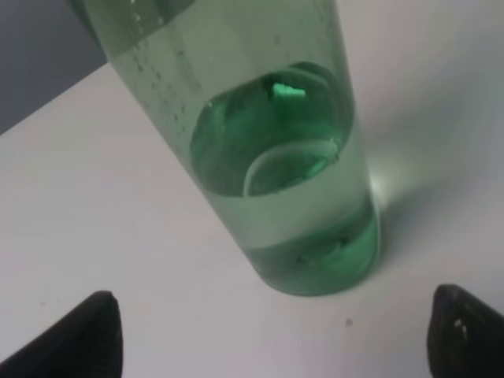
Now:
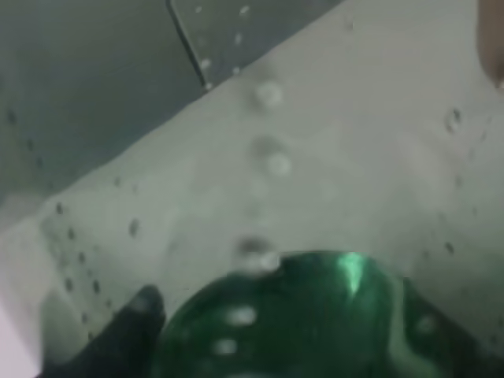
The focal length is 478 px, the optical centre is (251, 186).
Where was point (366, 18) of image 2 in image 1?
out of view
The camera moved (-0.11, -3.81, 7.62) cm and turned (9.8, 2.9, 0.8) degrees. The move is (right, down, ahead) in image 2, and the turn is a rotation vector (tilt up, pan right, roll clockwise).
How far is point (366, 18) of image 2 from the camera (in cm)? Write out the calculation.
In image 1: out of view, so can't triangulate
Depth by eye ≈ 37.1 cm
